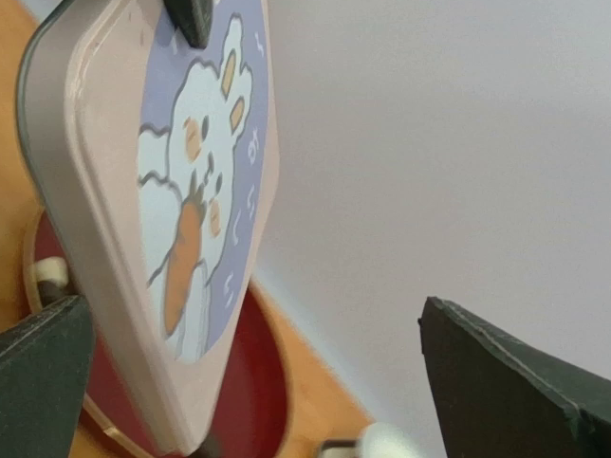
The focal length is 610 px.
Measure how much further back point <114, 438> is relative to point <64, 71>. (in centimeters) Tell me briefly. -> From the camera, point <114, 438> is more distant than point <64, 71> by 27.4 centimeters.
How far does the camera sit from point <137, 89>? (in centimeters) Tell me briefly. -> Point <137, 89> lies at roughly 15.5 centimeters from the camera.
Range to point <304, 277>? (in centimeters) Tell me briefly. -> Along the camera's viewing axis, point <304, 277> is 76.4 centimeters out.
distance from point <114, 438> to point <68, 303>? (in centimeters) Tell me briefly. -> Point <114, 438> and point <68, 303> are 30.8 centimeters apart.
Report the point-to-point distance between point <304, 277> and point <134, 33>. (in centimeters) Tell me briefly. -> Straight-line distance, point <304, 277> to point <134, 33>: 62.4 centimeters.
